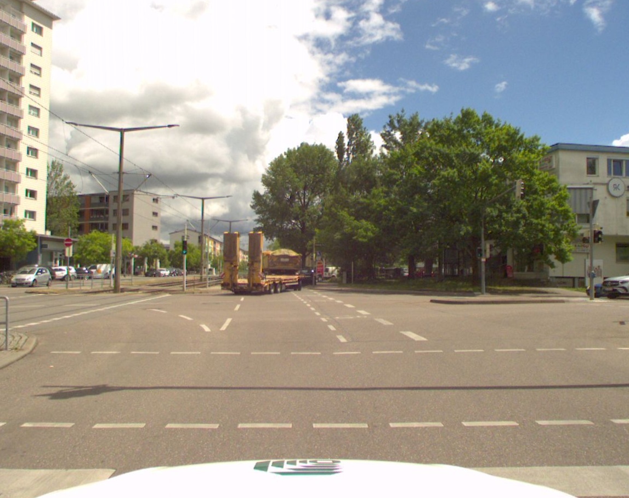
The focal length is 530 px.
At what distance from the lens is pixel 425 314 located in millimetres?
16100

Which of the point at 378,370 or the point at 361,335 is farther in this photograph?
the point at 361,335

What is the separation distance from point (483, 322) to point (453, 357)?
539 cm

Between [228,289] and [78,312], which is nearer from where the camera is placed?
[78,312]

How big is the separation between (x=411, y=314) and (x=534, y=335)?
5519mm

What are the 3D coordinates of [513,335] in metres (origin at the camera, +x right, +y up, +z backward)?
(4.03, -1.74, -11.01)

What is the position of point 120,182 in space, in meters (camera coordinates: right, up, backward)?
(-11.41, 3.80, -30.67)

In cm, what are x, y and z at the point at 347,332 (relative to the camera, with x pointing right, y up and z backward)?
(72, -182, -1180)

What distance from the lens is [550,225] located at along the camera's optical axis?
1299 inches

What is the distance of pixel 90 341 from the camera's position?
10270mm

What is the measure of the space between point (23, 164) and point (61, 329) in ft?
213

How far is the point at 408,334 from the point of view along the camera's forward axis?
11.3m

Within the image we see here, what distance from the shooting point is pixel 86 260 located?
217ft

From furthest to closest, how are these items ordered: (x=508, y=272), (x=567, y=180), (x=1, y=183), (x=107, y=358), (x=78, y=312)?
(x=1, y=183)
(x=508, y=272)
(x=567, y=180)
(x=78, y=312)
(x=107, y=358)

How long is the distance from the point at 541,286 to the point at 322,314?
2783 cm

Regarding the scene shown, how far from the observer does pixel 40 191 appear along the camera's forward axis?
70.0 meters

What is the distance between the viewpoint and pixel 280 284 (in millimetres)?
33018

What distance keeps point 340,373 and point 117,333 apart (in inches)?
249

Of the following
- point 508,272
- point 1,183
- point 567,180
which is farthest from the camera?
point 1,183

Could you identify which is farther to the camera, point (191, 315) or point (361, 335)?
point (191, 315)

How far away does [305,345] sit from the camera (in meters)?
9.93

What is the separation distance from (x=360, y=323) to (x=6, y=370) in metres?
8.29

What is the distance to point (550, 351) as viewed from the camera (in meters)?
9.00
